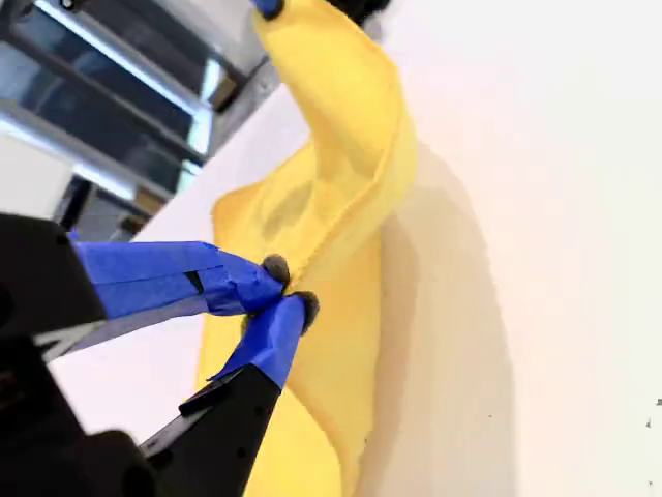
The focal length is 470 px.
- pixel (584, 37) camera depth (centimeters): 26
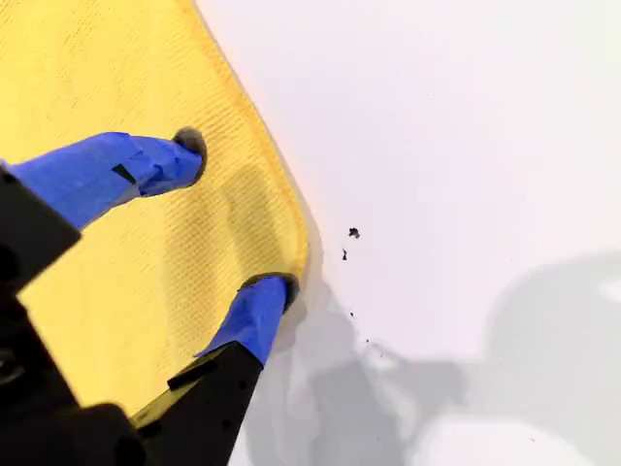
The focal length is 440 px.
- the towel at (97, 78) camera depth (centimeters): 17
